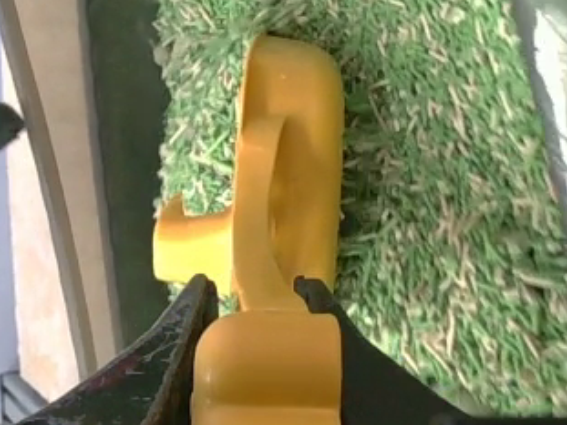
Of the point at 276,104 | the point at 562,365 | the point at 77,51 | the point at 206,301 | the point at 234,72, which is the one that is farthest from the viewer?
the point at 77,51

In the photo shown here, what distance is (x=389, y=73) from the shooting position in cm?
19.9

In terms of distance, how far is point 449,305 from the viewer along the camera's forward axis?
189 mm

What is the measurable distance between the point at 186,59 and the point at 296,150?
0.118 meters

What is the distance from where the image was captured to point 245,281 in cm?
15.4

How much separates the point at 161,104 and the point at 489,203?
0.175 meters

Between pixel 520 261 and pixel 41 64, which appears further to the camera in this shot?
pixel 41 64

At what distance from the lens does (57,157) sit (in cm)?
27.4

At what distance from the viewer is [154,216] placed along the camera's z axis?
0.299 m

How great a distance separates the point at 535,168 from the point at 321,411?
10.2cm

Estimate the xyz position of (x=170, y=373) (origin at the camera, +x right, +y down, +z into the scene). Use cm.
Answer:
(-1.5, 2.1, 9.6)

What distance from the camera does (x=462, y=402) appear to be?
84 mm

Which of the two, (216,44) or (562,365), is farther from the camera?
(216,44)

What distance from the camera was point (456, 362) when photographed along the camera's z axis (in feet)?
0.616

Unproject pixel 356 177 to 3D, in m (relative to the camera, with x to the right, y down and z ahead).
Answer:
(0.021, -0.010, 0.208)

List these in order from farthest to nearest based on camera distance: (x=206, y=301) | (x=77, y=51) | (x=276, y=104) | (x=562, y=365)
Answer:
(x=77, y=51), (x=276, y=104), (x=562, y=365), (x=206, y=301)

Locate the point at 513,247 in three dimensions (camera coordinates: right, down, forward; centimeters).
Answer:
(5.6, 0.8, 17.4)

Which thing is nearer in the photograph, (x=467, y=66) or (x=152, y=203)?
(x=467, y=66)

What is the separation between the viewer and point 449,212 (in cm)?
18.5

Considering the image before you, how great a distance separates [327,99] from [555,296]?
0.263 feet

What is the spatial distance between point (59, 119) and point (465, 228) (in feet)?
0.552

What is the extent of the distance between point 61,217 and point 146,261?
39 mm

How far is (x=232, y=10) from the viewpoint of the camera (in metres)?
0.275
